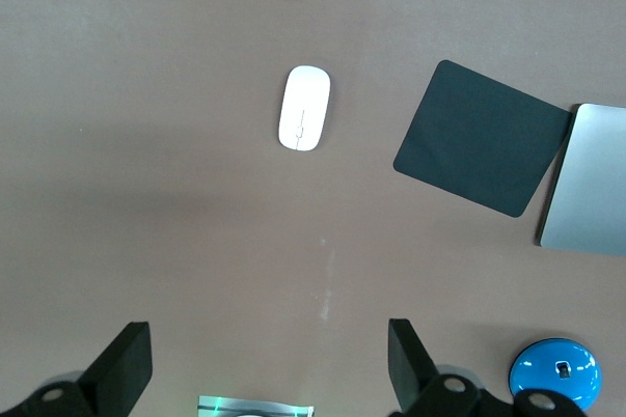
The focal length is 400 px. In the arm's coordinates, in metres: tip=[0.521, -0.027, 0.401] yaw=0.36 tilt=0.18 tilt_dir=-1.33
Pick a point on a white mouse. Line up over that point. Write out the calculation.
White mouse: pixel (308, 83)
Going straight down, the gripper lands at: (295, 145)
Gap right in the image ≈ 0.019 m
Gap up in the image ≈ 0.082 m
Image right, in the arm's axes = (cos(yaw), sin(yaw)) = (cos(0.36), sin(0.36)) = (0.936, 0.352)
Image up, in the arm's axes = (-sin(yaw), cos(yaw)) = (-0.352, 0.936)
Move = gap right * image right + gap up * image up = 0.019 * (0.936, 0.352) + 0.082 * (-0.352, 0.936) = (-0.011, 0.083) m
New position = tip + move = (0.521, -0.027) + (-0.011, 0.083) = (0.510, 0.056) m
Distance to move = sqrt((-0.011)^2 + 0.083^2) = 0.084 m
Already lined up (within 0.02 m)? 0.084 >= 0.02, so no
